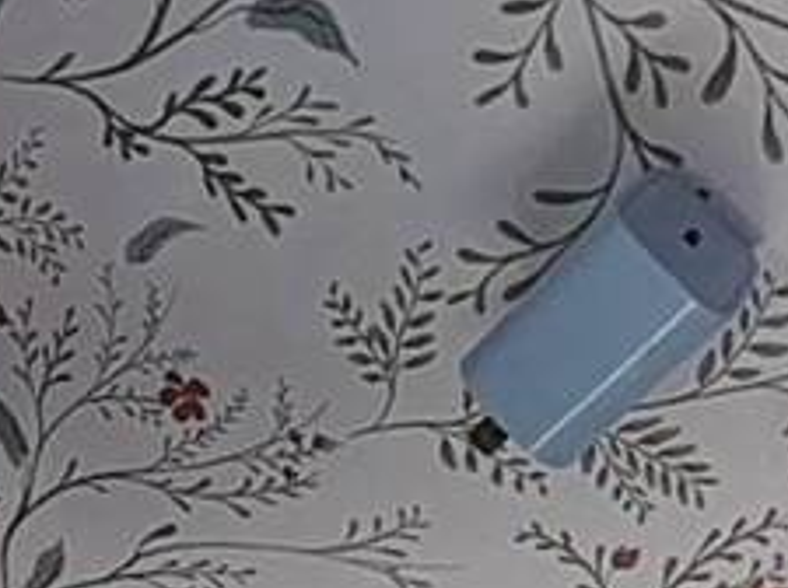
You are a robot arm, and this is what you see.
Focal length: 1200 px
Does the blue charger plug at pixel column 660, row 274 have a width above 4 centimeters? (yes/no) No.
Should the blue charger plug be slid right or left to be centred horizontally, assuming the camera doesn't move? Left.
